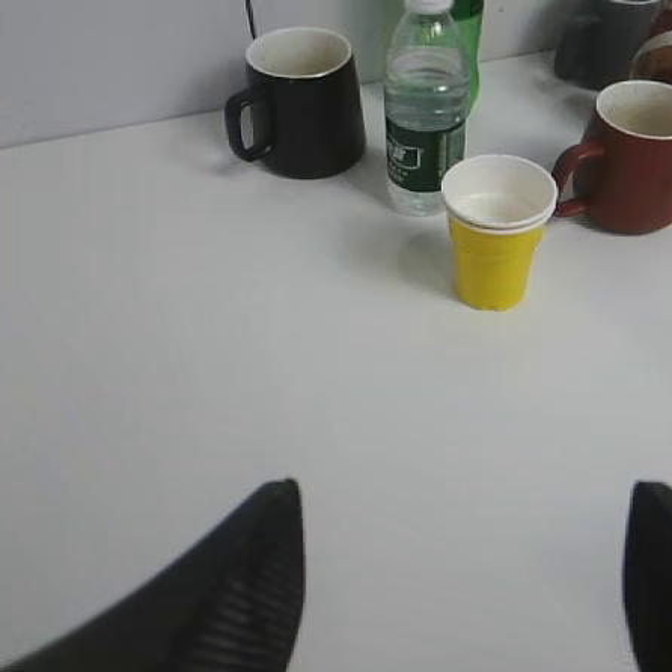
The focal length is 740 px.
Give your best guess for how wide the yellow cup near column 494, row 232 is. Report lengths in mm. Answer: About 58 mm.
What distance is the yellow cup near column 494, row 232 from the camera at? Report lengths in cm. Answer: About 43.4 cm.
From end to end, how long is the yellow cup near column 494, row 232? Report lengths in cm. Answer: About 9.8 cm.
